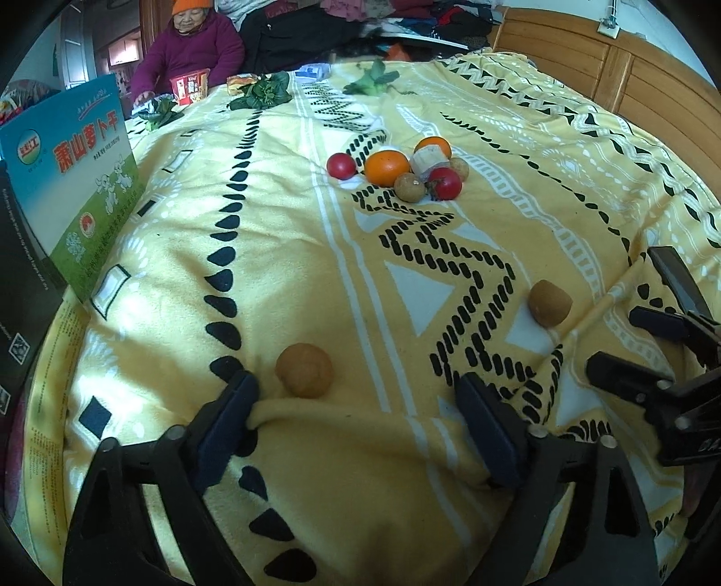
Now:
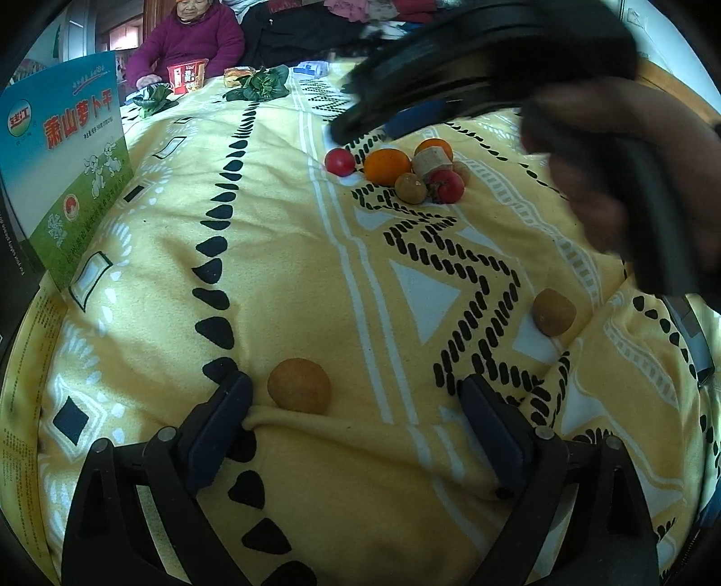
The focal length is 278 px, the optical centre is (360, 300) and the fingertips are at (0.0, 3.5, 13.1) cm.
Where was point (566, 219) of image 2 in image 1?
[567, 209]
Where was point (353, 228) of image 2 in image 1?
[352, 232]
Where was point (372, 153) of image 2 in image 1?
[372, 156]
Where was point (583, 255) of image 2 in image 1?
[583, 244]
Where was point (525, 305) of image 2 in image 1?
[520, 297]
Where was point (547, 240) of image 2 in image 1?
[546, 232]
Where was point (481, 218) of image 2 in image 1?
[479, 212]
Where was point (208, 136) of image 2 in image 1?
[213, 148]
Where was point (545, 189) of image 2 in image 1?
[546, 179]
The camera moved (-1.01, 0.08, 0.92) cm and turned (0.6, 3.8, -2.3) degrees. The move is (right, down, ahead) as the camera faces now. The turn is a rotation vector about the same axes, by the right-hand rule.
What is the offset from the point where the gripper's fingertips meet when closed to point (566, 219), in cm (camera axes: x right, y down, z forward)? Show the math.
In image 1: (567, 209)
Lens distortion: significant, but it mostly cancels in the depth
Without the rotation = (567, 209) rotated by (-0.6, -3.8, 2.3) degrees = (542, 224)
Disparity in x = 542 − 566 = -24 px
Pixels from centre = 542 − 360 = 182 px
Depth = (focal length × move right − pixels from centre × move ahead) / disparity = (278 × (-1.01) − 182 × 0.92) / (-24) = (-280.78 − 167.44) / (-24) = -448.22 / (-24) = 18.7 cm
Right of the camera ≈ 18.1 cm
Down from the camera ≈ -7.1 cm
Offset = (right, down, depth) − fingertips = (18.1, -7.1, 18.7) − (0.0, 3.5, 13.1) = (18.1, -10.6, 5.6) cm
If I closed now, would that point be between the fingertips? no
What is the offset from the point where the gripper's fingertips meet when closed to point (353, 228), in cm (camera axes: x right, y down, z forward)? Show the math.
In image 1: (352, 232)
Lens distortion: small
Without the rotation = (352, 232) rotated by (-0.6, -3.8, 2.3) degrees = (336, 234)
Disparity in x = 336 − 353 = -17 px
Pixels from centre = 336 − 360 = -24 px
Depth = (focal length × move right − pixels from centre × move ahead) / disparity = (278 × (-1.01) − (-24) × 0.92) / (-17) = (-280.78 − (-22.08)) / (-17) = -258.7 / (-17) = 15.2 cm
Right of the camera = (x − centre x) × depth / focal length = (353 − 360) × 15.2 / 278 = -0.4 cm
Down from the camera = (y − centre y) × depth / focal length = (228 − 300) × 15.2 / 278 = -3.9 cm
Offset = (right, down, depth) − fingertips = (-0.4, -3.9, 15.2) − (0.0, 3.5, 13.1) = (-0.4, -7.4, 2.1) cm
If I closed now, would that point be between the fingertips? no
